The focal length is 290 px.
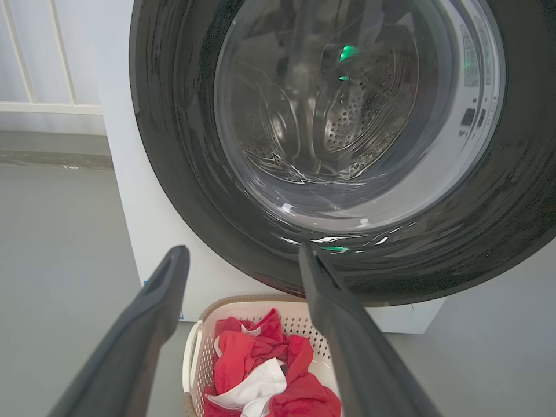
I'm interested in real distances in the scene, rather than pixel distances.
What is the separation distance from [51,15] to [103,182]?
575 millimetres

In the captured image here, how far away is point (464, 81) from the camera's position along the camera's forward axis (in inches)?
14.31

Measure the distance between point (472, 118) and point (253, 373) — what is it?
462mm

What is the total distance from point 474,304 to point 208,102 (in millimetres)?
756

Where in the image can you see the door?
(548, 174)

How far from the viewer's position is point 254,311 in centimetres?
51.2

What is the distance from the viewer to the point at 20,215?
0.82 metres

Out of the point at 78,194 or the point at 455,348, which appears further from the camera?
the point at 78,194

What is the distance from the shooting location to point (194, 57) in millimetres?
297

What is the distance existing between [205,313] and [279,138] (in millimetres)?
304

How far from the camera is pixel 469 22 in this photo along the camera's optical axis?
1.071 ft

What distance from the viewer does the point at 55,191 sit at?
946mm

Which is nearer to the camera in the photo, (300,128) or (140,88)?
(140,88)

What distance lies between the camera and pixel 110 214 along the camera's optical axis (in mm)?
871

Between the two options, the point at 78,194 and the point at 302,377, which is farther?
the point at 78,194

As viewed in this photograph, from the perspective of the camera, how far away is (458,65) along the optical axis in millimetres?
353

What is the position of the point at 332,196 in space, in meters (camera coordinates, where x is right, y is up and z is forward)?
(0.081, 0.019, 0.451)

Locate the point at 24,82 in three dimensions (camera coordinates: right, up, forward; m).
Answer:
(-0.932, 0.465, 0.946)
